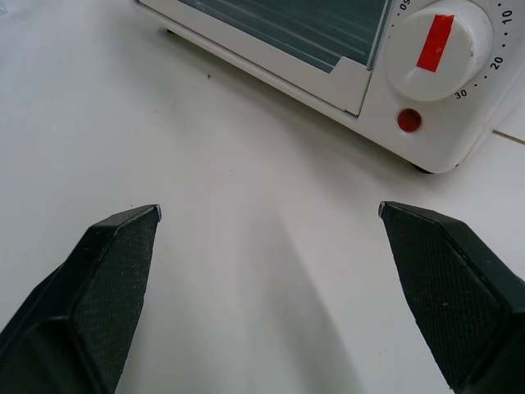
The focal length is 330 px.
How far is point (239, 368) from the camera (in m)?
0.124
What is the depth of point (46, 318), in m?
0.055
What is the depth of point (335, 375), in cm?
12.1
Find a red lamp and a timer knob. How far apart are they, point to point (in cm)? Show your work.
Red lamp: pixel (408, 121), depth ≈ 16.4 cm
Timer knob: pixel (436, 42), depth ≈ 13.1 cm
Difference in the image plane ≈ 2.5 cm
Depth difference = 16.4 - 13.1 = 3.3 cm
Distance = √(difference in the image plane² + depth difference²) = √(2.5² + 3.3²) = 4.1 cm
